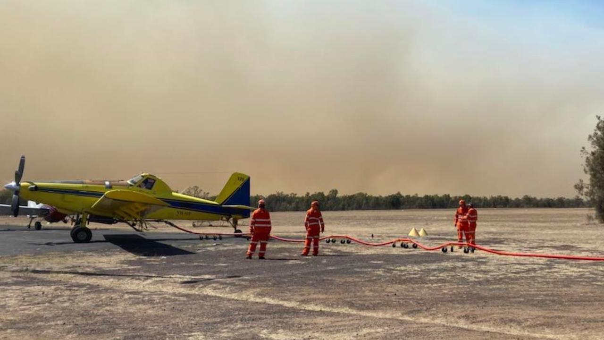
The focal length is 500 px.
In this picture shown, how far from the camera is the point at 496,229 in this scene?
35125 millimetres

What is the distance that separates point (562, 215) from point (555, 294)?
62.8 m

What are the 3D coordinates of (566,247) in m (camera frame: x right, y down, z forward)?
(10.68, 3.13, 20.31)

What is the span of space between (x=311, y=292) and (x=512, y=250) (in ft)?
37.4

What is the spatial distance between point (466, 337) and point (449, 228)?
105 feet

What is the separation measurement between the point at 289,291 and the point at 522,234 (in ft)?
74.0

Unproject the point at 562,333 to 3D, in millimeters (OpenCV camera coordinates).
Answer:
(3596, 2248, 6938)

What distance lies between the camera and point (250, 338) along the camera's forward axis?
670 centimetres

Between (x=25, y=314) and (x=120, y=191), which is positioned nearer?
(x=25, y=314)

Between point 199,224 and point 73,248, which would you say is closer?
point 73,248

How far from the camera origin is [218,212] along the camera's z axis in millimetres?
26734

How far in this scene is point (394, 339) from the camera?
6.60 m

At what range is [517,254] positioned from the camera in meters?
16.7

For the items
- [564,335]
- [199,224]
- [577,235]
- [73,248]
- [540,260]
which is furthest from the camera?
[199,224]

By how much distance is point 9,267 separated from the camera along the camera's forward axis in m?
14.3

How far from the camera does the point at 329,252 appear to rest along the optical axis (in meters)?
18.5

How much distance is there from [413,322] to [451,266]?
280 inches

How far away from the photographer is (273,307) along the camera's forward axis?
8789 millimetres

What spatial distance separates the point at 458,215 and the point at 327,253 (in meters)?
6.18

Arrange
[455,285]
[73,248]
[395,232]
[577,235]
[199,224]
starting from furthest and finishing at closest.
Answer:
1. [199,224]
2. [395,232]
3. [577,235]
4. [73,248]
5. [455,285]

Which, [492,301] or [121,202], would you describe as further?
[121,202]

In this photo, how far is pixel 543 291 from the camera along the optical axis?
10180 mm

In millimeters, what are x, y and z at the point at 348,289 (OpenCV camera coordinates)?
(970, 2497, 10500)
